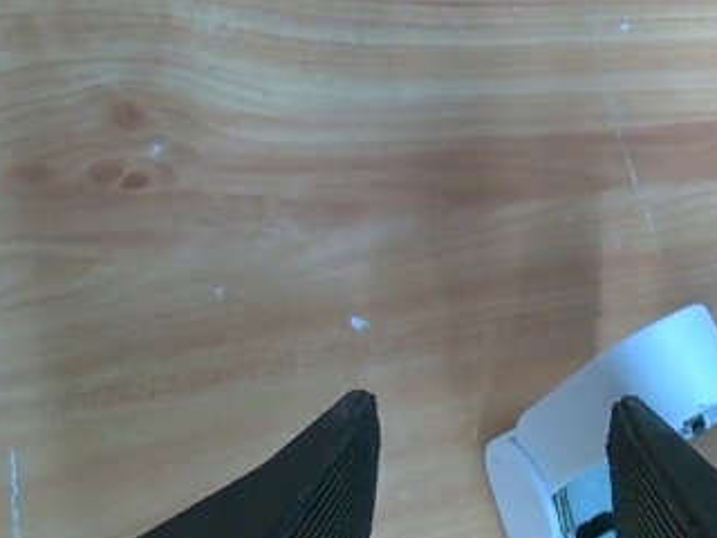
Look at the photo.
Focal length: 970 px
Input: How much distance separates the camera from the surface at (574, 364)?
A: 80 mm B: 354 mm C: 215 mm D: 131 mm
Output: C: 215 mm
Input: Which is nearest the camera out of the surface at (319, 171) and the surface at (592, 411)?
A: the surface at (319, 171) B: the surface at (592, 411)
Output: B: the surface at (592, 411)
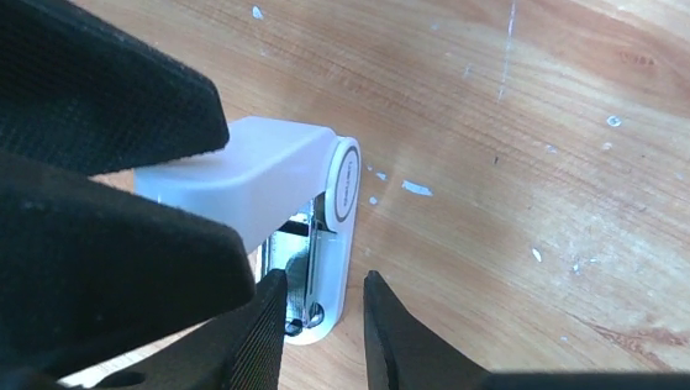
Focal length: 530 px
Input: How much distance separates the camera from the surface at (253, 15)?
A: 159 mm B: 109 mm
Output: A: 159 mm
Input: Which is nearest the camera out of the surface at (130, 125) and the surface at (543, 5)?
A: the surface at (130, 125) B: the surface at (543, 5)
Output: A: the surface at (130, 125)
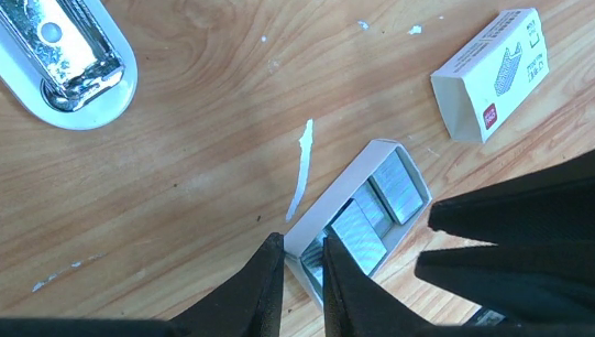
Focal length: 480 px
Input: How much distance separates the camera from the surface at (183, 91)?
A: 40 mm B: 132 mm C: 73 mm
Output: B: 132 mm
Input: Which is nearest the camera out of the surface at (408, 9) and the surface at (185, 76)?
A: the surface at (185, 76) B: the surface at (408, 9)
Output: A: the surface at (185, 76)
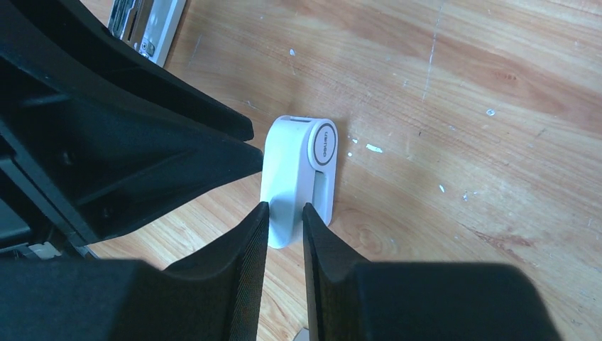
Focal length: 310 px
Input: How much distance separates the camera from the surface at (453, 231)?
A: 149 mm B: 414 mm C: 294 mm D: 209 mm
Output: A: 149 mm
